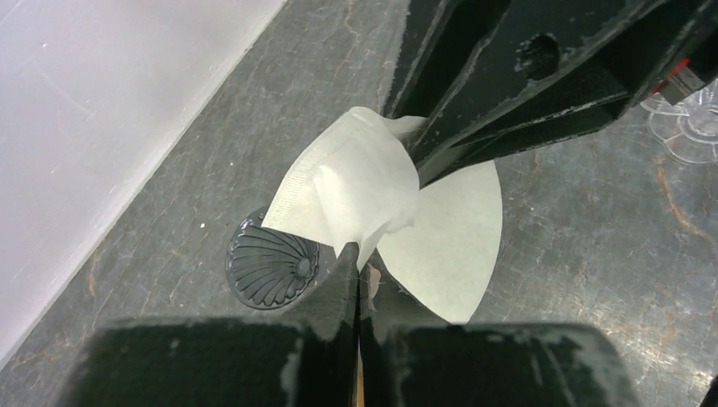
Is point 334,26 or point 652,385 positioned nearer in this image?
point 652,385

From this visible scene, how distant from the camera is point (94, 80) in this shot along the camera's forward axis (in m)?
0.490

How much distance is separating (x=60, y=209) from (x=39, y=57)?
0.216m

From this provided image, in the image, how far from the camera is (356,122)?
124 millimetres

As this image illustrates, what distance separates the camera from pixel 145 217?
0.561m

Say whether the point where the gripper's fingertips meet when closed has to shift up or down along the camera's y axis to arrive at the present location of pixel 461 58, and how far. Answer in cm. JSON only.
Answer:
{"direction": "up", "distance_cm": 6.1}

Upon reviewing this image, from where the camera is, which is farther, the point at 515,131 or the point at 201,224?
the point at 201,224

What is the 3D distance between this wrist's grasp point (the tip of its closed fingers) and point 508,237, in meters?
0.286

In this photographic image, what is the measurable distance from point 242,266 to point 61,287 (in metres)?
0.389

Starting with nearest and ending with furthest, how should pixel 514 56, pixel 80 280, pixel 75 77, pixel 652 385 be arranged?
pixel 514 56
pixel 652 385
pixel 75 77
pixel 80 280

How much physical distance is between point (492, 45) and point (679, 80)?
59 millimetres

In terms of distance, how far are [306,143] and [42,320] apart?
1.619ft

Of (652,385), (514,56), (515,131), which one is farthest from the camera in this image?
(652,385)

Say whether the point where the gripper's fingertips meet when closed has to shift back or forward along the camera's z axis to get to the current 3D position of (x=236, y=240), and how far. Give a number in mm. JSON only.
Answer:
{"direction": "forward", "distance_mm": 247}

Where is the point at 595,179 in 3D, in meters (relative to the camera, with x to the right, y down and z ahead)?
(0.242, -0.027, 0.381)

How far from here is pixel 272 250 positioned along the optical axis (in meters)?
0.423

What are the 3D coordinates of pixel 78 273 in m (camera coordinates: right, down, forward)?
(-0.448, 0.107, 0.568)

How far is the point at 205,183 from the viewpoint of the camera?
54.5 cm

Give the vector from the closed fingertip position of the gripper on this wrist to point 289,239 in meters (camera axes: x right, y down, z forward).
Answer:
(-0.085, 0.022, 0.275)

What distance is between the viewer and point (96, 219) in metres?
0.577

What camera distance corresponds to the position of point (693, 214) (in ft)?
1.133

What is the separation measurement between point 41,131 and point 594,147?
676 mm

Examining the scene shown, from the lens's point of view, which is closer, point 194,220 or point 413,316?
point 413,316

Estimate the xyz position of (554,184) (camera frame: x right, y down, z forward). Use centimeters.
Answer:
(20.4, -2.2, 39.3)

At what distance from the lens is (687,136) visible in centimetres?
36.7

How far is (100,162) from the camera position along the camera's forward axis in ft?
1.787

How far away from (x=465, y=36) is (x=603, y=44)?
42mm
